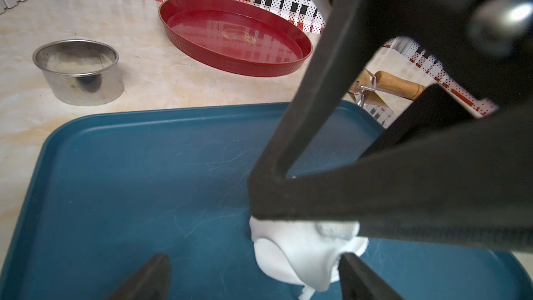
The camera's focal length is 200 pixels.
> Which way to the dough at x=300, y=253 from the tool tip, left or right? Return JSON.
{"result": "right"}
